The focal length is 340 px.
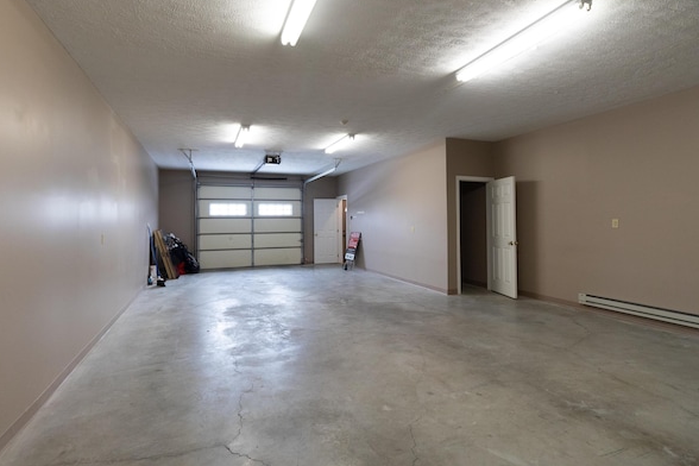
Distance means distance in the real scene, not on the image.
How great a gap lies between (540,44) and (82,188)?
4.18 m

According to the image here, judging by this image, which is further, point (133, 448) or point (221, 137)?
point (221, 137)

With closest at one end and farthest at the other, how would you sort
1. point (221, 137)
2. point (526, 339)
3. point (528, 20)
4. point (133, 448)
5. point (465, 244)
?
point (133, 448), point (528, 20), point (526, 339), point (221, 137), point (465, 244)

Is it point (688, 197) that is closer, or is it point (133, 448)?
point (133, 448)

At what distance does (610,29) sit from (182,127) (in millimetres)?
5047

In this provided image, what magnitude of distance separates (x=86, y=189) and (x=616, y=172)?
239 inches

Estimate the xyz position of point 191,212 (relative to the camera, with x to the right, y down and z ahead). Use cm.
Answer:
(-431, -58, 917)

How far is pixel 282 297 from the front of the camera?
228 inches

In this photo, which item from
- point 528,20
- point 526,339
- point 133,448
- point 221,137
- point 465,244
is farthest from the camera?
point 465,244

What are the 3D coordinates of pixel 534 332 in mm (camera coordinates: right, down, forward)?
(2093, 1123, 3975)

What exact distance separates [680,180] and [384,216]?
5050mm

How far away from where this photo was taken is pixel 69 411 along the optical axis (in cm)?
226

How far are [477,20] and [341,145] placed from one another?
3943 mm

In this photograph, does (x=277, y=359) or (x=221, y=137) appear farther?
(x=221, y=137)

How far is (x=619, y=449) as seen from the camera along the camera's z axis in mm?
1978

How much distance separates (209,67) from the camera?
122 inches

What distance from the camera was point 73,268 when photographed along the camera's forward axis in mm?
2804

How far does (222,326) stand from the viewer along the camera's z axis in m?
4.17

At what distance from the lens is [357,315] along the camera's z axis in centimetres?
468

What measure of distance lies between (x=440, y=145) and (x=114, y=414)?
18.6 ft

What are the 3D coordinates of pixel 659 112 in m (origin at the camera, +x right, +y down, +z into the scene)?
(3.60, -1.41, 4.07)

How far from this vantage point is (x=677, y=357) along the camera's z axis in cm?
328

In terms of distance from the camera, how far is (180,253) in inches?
334
